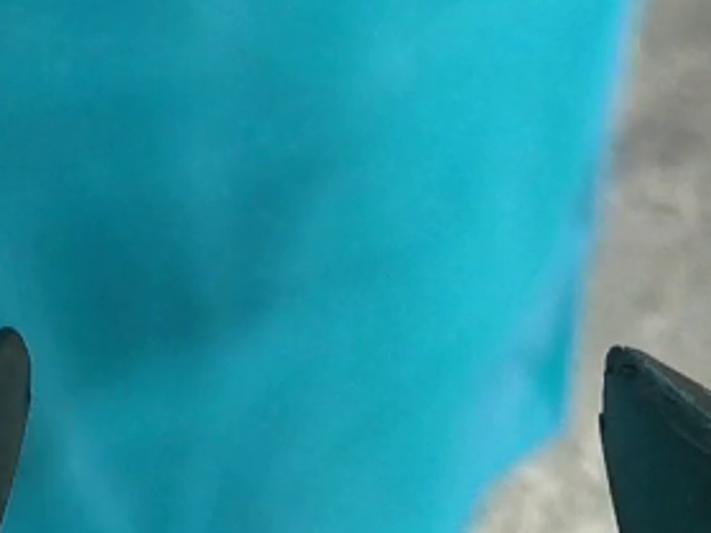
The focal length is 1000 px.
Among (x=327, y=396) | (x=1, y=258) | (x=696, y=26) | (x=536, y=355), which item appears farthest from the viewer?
(x=696, y=26)

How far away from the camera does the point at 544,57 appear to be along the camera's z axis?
0.842 feet

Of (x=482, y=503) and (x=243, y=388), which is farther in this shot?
(x=482, y=503)

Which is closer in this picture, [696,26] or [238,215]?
[238,215]

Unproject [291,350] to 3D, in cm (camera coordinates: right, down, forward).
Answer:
(-1.4, 1.8, 22.1)

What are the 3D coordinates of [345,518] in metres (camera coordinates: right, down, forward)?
(-0.003, 0.062, 0.246)

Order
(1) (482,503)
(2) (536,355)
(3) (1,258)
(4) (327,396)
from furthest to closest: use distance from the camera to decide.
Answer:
(1) (482,503), (2) (536,355), (4) (327,396), (3) (1,258)

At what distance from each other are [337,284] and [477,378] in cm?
6.4

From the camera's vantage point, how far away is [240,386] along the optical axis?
21.3cm

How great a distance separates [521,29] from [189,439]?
0.127 metres

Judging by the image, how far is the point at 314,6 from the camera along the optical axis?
19.6 centimetres

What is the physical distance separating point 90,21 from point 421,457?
146 mm

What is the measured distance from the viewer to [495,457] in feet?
0.984

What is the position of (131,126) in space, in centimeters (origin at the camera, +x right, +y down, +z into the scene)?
(-4.0, -2.5, 17.7)

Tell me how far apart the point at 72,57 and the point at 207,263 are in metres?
0.051

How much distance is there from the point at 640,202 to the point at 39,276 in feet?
0.858

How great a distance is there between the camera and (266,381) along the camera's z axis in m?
0.218

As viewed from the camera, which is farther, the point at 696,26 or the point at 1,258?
the point at 696,26

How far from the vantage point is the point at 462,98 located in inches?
9.37

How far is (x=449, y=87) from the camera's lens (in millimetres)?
233

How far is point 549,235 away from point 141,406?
0.135 metres

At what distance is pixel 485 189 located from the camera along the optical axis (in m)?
0.255

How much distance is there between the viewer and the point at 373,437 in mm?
246
